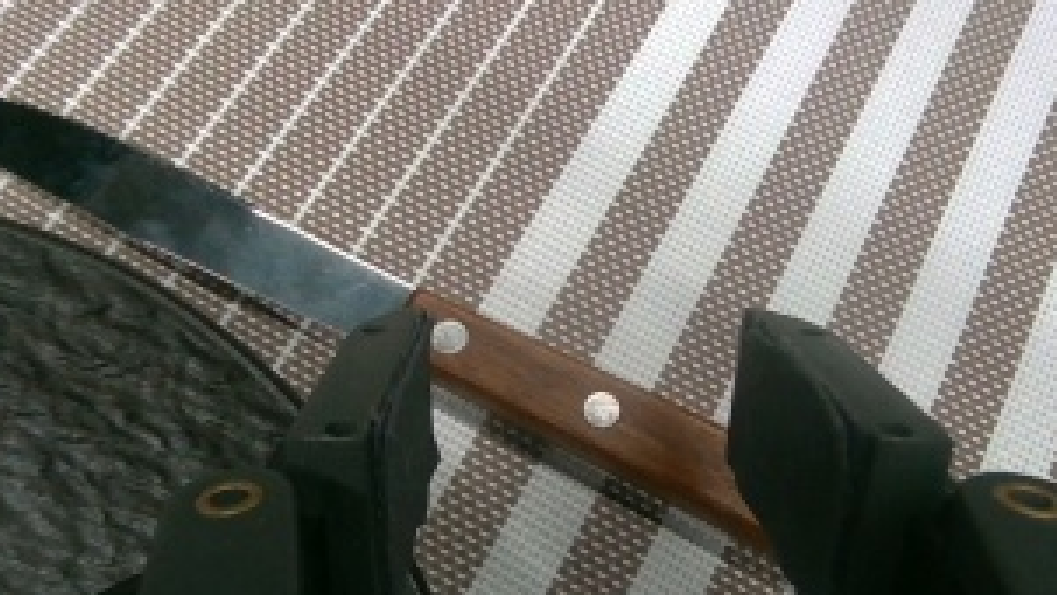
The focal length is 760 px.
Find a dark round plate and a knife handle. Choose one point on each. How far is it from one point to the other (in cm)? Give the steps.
Dark round plate: at (15, 393), depth ~ 11.0 cm
Knife handle: at (663, 449), depth ~ 12.1 cm
Difference in the image plane ~ 9.7 cm
Depth difference = 12.1 - 11.0 = 1.1 cm
Total distance = sqrt(difference in the image plane**2 + depth difference**2) = sqrt(9.7**2 + 1.1**2) = 9.8 cm
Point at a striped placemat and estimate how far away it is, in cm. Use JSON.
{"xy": [904, 134], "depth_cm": 14.9}
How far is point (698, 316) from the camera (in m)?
0.136
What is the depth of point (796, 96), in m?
0.151
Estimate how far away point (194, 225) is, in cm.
13.7
